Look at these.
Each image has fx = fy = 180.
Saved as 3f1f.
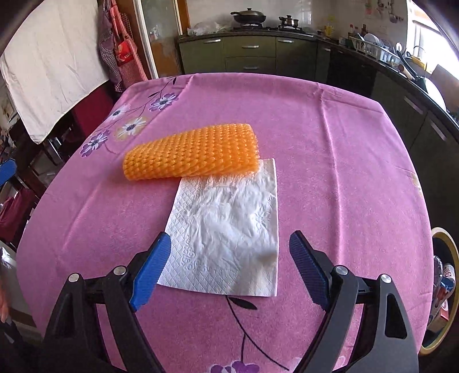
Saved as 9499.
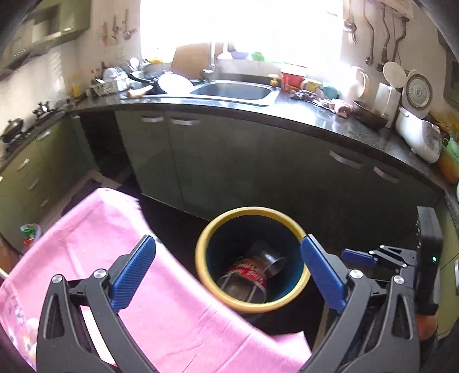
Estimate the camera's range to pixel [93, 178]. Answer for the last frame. 145.9 centimeters.
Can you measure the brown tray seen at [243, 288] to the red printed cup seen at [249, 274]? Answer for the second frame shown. The distance is about 4.0 centimeters.
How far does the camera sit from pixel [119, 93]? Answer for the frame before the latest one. It's roughly 100.5 centimeters from the lens.
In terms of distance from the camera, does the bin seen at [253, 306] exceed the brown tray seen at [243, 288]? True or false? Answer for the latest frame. false
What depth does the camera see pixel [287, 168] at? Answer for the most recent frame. Depth: 61.5 centimeters.
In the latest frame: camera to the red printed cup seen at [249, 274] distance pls The red printed cup seen at [249, 274] sits about 39.4 centimeters away.
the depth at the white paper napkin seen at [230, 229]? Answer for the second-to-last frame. Maybe 13.6 centimeters.
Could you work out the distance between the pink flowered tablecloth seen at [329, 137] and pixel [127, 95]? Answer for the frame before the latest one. 47.1 centimeters or so.
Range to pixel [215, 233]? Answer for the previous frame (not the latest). Depth: 13.5 centimeters.
